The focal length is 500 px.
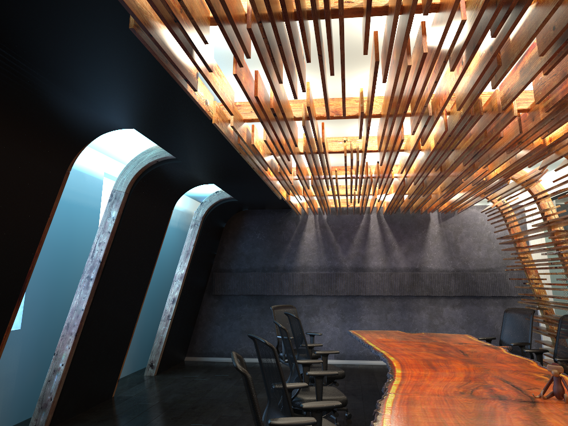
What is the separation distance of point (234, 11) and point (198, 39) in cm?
41

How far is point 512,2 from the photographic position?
228cm

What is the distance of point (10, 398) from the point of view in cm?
612

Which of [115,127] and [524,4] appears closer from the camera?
[524,4]

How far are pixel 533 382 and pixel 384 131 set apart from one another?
2.39 m

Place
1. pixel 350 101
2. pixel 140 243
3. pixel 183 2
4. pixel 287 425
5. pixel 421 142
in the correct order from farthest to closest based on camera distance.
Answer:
pixel 140 243, pixel 421 142, pixel 350 101, pixel 287 425, pixel 183 2

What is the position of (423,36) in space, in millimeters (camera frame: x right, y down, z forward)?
(826, -1034, 2840)

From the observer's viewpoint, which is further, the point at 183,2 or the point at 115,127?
the point at 115,127

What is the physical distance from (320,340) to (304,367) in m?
5.16

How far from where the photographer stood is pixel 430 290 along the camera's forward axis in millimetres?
10369

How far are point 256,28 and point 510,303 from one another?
9200 mm

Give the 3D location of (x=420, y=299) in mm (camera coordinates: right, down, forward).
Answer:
(2729, 1692, 10398)

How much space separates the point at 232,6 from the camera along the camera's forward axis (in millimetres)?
2411

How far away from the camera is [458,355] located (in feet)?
19.0

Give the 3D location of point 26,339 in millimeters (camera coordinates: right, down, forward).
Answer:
(-3100, 1493, 6342)

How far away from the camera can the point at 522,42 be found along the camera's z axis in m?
2.76

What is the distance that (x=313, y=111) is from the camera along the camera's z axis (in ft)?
13.9

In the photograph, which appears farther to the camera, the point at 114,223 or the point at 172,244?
the point at 172,244

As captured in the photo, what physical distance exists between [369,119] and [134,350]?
7.17 m

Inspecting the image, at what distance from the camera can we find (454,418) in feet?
10.8

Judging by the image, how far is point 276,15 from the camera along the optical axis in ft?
8.17

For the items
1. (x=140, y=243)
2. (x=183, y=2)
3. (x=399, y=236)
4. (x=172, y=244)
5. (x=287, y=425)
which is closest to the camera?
(x=183, y=2)

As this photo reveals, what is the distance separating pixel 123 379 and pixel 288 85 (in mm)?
6220
